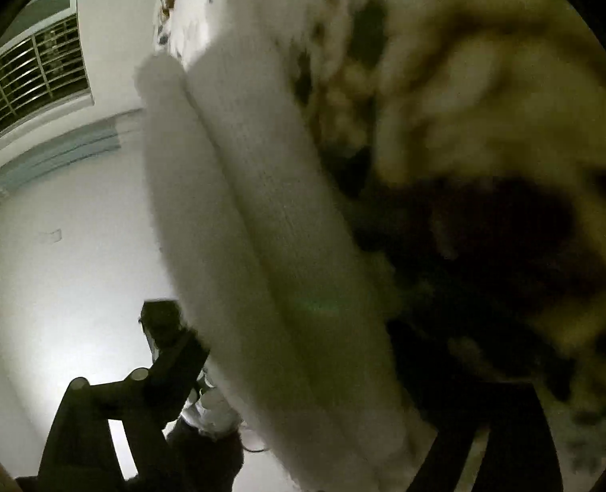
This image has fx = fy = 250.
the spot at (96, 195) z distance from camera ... 1.4 m
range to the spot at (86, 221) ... 1.4 m
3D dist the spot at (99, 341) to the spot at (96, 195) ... 1.2 m
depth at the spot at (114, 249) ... 1.5 m
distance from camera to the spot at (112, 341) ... 1.4 m
